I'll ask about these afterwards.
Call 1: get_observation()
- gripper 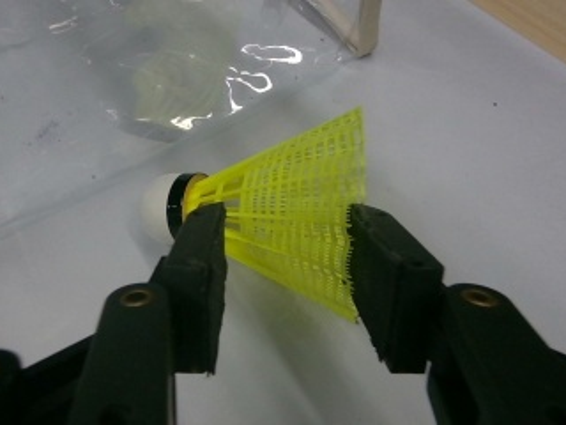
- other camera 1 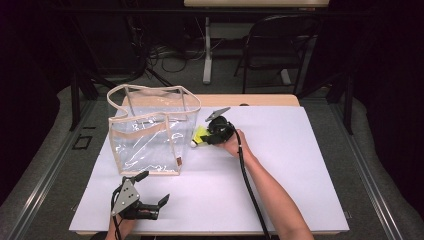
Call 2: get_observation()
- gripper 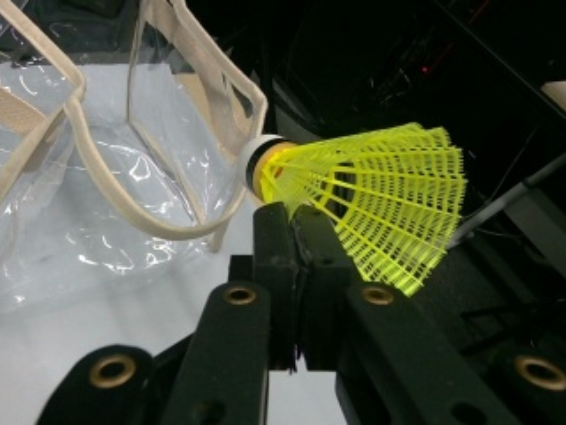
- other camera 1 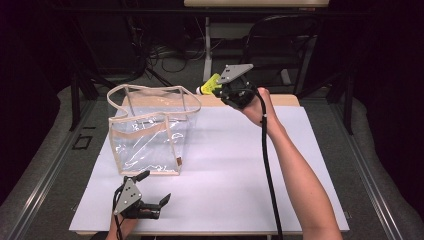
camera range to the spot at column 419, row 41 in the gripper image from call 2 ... 64.4 inches
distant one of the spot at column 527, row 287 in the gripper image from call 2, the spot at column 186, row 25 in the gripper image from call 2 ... the spot at column 527, row 287 in the gripper image from call 2
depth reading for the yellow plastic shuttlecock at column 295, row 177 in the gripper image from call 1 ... 3.6 inches
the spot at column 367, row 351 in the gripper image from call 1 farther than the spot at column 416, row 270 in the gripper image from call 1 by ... 2.4 inches
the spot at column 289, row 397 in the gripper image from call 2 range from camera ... 13.6 inches
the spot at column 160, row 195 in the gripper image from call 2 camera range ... 16.2 inches
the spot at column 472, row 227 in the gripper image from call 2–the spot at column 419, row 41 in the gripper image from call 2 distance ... 31.2 inches
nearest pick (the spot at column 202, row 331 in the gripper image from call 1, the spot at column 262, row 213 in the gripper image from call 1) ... the spot at column 202, row 331 in the gripper image from call 1
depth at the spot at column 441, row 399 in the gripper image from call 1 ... 2.6 inches
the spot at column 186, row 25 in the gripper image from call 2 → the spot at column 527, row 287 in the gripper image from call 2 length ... 71.4 inches
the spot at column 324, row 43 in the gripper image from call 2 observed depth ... 62.7 inches
